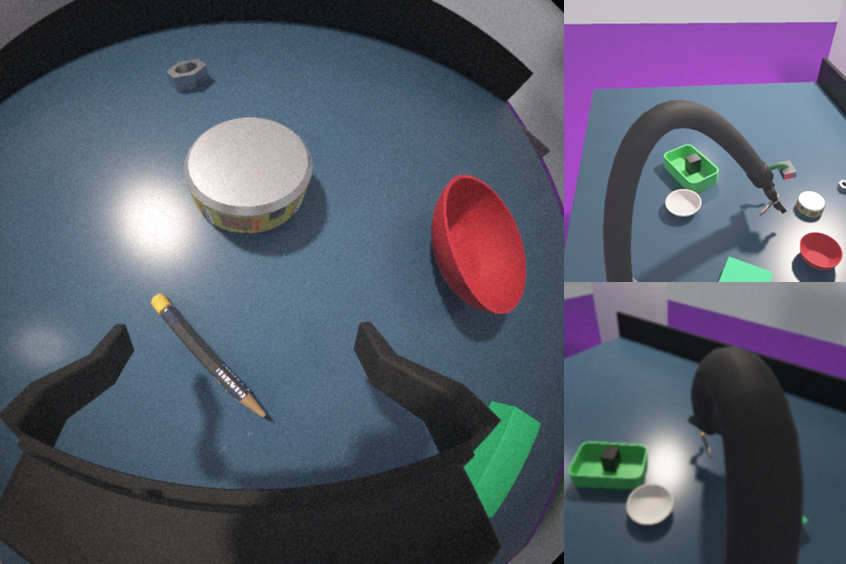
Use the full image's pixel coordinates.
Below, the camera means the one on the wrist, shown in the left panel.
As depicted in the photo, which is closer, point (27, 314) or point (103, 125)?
point (27, 314)

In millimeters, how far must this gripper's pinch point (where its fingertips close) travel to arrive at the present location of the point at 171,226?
109

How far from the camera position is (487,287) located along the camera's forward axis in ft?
0.556

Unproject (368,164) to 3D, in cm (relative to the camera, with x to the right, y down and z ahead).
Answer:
(7.7, -10.5, 19.3)

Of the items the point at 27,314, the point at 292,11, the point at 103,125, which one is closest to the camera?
the point at 27,314

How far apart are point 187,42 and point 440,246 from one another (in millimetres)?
412

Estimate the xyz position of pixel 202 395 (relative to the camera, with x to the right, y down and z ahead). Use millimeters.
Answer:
(-52, 74, 144)

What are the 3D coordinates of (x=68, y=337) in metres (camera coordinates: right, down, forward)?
(-0.166, 0.044, 0.137)

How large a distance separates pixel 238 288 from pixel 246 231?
38 millimetres

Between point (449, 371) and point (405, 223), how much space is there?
0.130m

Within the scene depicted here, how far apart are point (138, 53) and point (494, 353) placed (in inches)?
23.37

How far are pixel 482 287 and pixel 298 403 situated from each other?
188 millimetres

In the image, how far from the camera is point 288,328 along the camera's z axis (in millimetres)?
158

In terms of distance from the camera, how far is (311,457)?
14.2cm

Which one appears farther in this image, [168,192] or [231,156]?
[168,192]

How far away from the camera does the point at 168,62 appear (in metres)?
0.204

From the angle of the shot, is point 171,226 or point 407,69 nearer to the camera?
point 171,226

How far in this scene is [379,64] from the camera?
242 millimetres

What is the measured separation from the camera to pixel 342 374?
0.512ft

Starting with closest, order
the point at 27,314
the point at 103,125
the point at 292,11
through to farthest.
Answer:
1. the point at 27,314
2. the point at 103,125
3. the point at 292,11

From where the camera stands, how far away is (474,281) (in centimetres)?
17.8

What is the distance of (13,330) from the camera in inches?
5.03

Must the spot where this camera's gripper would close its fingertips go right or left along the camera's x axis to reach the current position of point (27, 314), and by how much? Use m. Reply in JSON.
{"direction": "left", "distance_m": 0.208}

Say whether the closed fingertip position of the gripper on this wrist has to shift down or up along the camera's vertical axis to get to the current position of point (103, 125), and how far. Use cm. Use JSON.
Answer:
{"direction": "up", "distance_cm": 19.5}

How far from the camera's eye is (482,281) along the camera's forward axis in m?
0.175

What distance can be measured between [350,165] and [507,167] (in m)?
0.305

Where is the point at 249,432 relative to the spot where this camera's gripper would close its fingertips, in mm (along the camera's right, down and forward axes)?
(-2, 74, 39)
